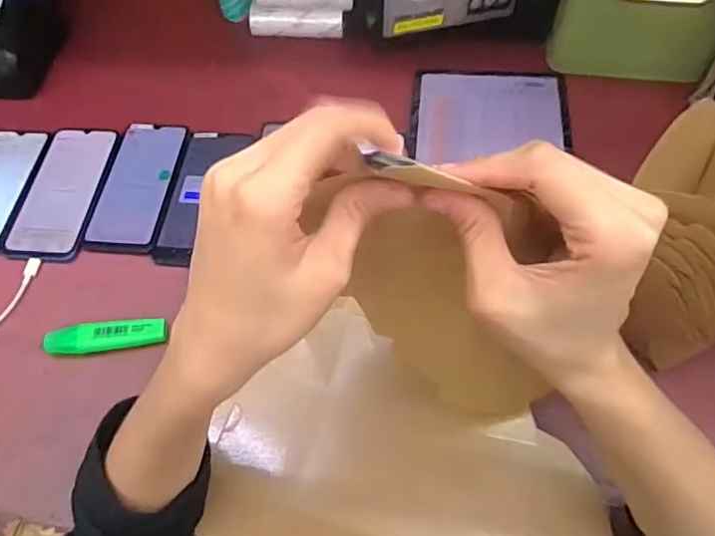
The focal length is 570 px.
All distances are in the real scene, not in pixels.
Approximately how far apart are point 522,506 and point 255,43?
58.8cm

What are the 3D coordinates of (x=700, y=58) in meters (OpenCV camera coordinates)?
(0.342, -0.210, 0.595)

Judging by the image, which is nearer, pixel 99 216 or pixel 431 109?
pixel 99 216

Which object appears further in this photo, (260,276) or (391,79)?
(391,79)

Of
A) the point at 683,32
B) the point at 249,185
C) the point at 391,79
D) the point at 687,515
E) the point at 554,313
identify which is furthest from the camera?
the point at 391,79

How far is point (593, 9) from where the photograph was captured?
58.6cm

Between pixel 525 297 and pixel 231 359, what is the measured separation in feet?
0.383

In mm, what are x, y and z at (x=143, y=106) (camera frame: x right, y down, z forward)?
(-262, -198, 673)

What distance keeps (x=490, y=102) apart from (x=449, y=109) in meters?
0.046

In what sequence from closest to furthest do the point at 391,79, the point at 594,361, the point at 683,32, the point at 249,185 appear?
the point at 249,185
the point at 594,361
the point at 683,32
the point at 391,79

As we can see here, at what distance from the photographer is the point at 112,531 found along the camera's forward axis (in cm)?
32.7

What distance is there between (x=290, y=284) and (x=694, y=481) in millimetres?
224

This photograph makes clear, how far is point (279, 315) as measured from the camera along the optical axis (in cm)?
21.3

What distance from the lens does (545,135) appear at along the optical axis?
0.604 m

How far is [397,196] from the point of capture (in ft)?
0.750

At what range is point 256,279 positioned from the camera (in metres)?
0.202

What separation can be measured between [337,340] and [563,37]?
40.5 centimetres

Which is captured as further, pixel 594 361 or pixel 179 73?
pixel 179 73

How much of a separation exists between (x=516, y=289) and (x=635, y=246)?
43mm

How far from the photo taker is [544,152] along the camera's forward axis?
0.202 metres

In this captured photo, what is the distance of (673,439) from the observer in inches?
10.94

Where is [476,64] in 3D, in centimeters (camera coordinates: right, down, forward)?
(14.1, -24.4, 68.9)

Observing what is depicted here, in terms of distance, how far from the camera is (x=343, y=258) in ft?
0.711
